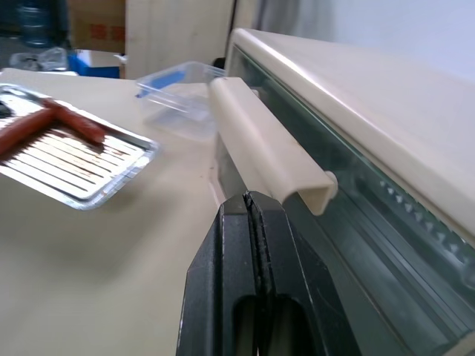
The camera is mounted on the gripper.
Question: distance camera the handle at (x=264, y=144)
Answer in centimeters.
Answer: approximately 13.6 centimeters

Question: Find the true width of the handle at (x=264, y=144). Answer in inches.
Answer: approximately 1.3 inches

